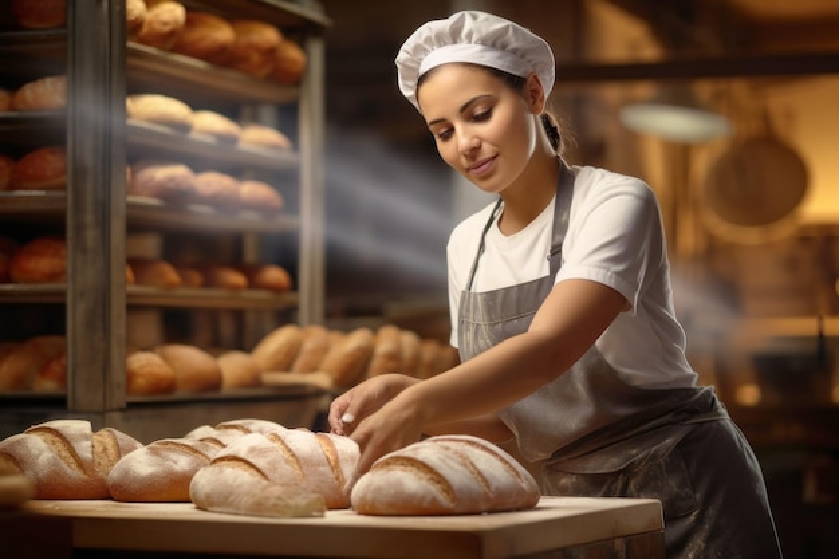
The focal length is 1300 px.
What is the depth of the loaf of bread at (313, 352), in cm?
426.6
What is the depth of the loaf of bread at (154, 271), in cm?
385.0
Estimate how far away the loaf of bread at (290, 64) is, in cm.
437.9
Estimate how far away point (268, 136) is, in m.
4.328
